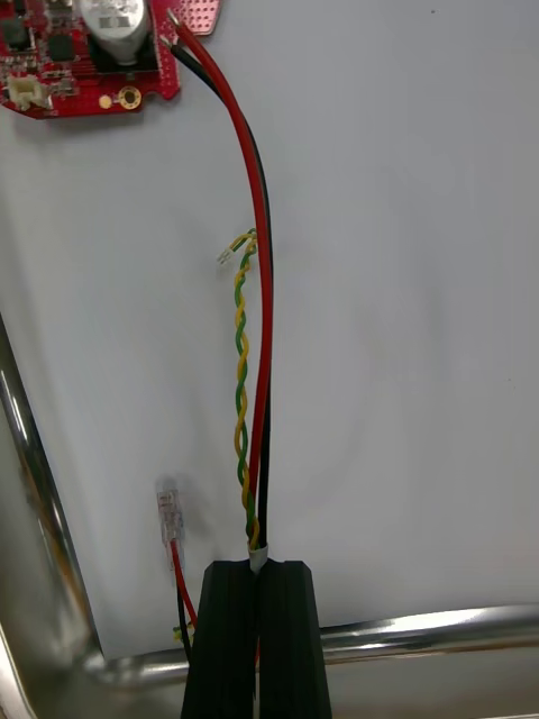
### I'd like the distance from the camera to the surface at x=145, y=84. Report lengths in meters.
0.124

### How much depth separates the surface at x=493, y=231 from the surface at x=286, y=487, in meters?
0.022

### What's the z-distance of the surface at x=110, y=108 from the camera, in meters?
0.125

### Tell me how far it is between the surface at x=493, y=231 and the surface at x=286, y=487. Report lengths in meters.
0.108

### I need to know which of the surface at x=363, y=593 and the surface at x=103, y=320 is farther from the camera.
surface at x=363, y=593

### Kindly provide the distance between the surface at x=153, y=448 and the surface at x=103, y=320. Report lengths in meters.
0.047

### depth of the surface at x=153, y=448
Report lengths in meters.
0.156

